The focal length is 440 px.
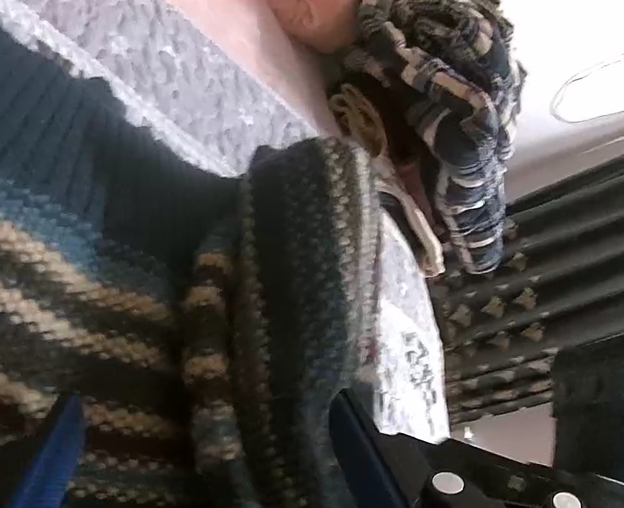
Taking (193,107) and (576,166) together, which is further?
(576,166)

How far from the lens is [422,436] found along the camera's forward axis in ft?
1.80

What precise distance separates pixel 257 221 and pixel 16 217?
0.282 ft

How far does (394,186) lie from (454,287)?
202.8 cm

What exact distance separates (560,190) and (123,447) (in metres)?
2.82

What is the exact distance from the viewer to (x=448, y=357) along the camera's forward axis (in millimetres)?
2372

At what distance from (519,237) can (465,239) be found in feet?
6.04

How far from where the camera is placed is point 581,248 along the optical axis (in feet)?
7.25

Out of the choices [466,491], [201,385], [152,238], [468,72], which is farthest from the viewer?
[468,72]

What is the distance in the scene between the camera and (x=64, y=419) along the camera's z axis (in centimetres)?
8.6

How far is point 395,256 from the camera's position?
65.8 centimetres

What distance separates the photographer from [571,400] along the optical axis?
236 mm

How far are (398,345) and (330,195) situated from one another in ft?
1.35

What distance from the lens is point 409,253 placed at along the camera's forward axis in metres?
0.77

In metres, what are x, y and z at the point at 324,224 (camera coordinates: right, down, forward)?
(0.005, -0.011, 0.161)

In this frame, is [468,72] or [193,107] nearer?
[193,107]

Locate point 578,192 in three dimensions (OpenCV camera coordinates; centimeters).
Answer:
(164.7, -37.9, 231.8)

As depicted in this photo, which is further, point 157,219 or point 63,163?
point 157,219

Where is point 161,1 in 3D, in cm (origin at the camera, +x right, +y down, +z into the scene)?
(-11.3, -21.5, 31.2)

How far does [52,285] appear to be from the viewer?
0.12 m

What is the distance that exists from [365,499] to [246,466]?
4.8 cm

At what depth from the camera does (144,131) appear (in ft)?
0.75

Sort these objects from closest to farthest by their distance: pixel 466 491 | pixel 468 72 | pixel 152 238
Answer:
pixel 466 491, pixel 152 238, pixel 468 72
